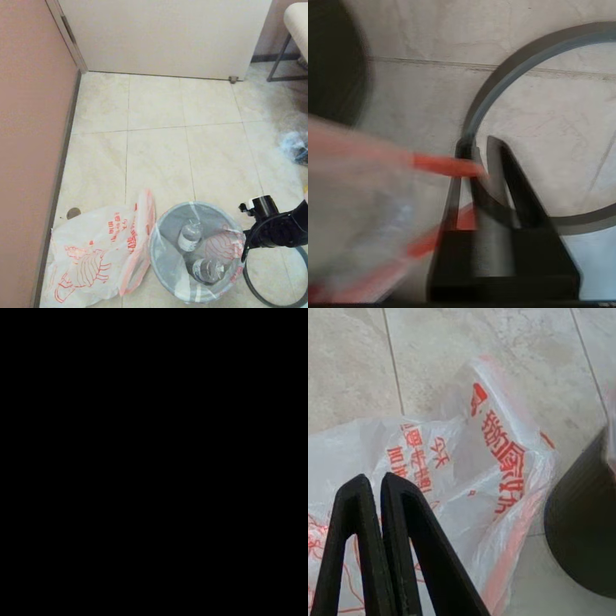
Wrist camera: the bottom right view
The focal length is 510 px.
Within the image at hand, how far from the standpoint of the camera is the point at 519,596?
72.3 cm

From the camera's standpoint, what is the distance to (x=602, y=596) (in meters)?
0.749

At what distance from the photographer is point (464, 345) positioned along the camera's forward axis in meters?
0.881

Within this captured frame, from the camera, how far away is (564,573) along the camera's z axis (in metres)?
0.751

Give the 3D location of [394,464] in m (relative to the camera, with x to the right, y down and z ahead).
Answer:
(-0.091, 0.002, 0.682)

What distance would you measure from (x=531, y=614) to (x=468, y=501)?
9.23 inches

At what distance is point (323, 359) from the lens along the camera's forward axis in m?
0.814

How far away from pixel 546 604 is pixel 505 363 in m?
0.389

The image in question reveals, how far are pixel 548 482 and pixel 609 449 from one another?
2.98 inches

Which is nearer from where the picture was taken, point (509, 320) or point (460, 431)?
point (460, 431)

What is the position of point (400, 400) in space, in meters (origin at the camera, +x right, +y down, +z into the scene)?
(-0.099, -0.097, 0.813)

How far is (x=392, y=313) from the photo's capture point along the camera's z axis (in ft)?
2.893

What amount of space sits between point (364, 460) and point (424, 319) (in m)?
0.317

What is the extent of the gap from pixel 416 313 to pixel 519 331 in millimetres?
174

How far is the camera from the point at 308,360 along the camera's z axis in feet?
2.645

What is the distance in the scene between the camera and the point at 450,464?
0.677 metres

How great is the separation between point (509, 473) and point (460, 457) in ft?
0.322

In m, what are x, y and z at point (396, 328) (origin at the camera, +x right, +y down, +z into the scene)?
(-0.113, -0.222, 0.870)

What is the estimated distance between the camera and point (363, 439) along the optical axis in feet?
2.344
